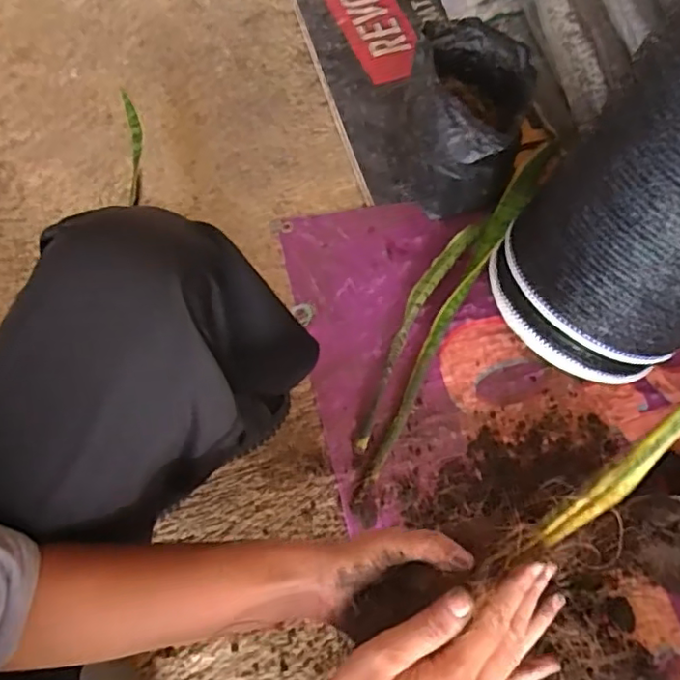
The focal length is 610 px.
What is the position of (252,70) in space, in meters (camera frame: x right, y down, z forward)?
(-0.146, -0.451, 1.017)

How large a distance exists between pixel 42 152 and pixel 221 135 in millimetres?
272

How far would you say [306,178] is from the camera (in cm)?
94.5

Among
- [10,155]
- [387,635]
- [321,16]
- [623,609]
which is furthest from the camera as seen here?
[321,16]

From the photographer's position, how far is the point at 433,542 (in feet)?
1.126

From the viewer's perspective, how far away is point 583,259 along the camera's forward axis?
66.4 centimetres

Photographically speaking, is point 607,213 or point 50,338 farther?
point 607,213

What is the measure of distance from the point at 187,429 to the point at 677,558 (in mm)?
601

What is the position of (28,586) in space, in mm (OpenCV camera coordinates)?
(-181, 143, 353)

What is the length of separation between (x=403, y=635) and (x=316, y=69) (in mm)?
939

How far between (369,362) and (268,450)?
17.7 centimetres

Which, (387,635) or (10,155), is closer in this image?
(387,635)

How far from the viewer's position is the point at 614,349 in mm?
707

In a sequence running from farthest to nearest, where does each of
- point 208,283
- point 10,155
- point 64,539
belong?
point 10,155 > point 64,539 > point 208,283

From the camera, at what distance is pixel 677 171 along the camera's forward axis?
57.2cm

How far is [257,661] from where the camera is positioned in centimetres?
65.7

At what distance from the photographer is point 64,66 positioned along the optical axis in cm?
99.3

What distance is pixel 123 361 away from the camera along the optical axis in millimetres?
357

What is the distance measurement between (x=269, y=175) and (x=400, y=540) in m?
0.699

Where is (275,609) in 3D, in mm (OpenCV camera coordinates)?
(-41, 171, 384)

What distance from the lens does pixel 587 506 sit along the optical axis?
36.1 cm

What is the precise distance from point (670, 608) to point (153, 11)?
1.216 meters

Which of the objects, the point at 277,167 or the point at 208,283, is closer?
the point at 208,283
